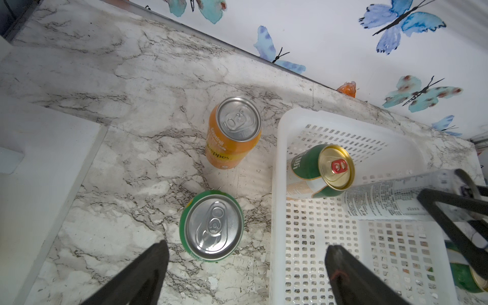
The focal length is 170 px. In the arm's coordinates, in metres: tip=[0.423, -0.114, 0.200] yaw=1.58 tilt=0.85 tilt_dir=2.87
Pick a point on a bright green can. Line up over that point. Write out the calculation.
Bright green can: pixel (211, 225)
Where the gripper would land: (223, 238)
Offset right in the picture ≈ -0.012 m
Offset up in the picture ≈ 0.011 m
Picture right, in the arm's axes = (cos(yaw), sin(yaw)) = (cos(1.58), sin(1.58)) = (-0.009, 1.000)
Picture up, in the arm's axes = (-sin(yaw), cos(yaw)) = (-1.000, -0.009)
Move = offset right × picture right + offset up × picture up = -0.012 × (-0.009, 1.000) + 0.011 × (-1.000, -0.009) = (-0.011, -0.012) m
Target = tip + move = (0.423, -0.114) + (-0.011, -0.012) = (0.412, -0.126) m
Length of the move = √((-0.011)² + (-0.012)²) = 0.016 m
Lined up before moving (within 0.02 m)? 0.016 < 0.02, so yes
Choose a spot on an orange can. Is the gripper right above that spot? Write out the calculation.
Orange can: pixel (232, 132)
Where the gripper would land: (223, 238)
Offset right in the picture ≈ 0.004 m
Offset up in the picture ≈ 0.102 m
Picture right, in the arm's axes = (cos(yaw), sin(yaw)) = (cos(1.58), sin(1.58)) = (-0.009, 1.000)
Picture up, in the arm's axes = (-sin(yaw), cos(yaw)) = (-1.000, -0.009)
Move = offset right × picture right + offset up × picture up = 0.004 × (-0.009, 1.000) + 0.102 × (-1.000, -0.009) = (-0.102, 0.003) m
Target = tip + move = (0.423, -0.114) + (-0.102, 0.003) = (0.321, -0.111) m
Length of the move = √((-0.102)² + 0.003²) = 0.102 m
Lined up (within 0.02 m)? 0.102 ≥ 0.02, so no
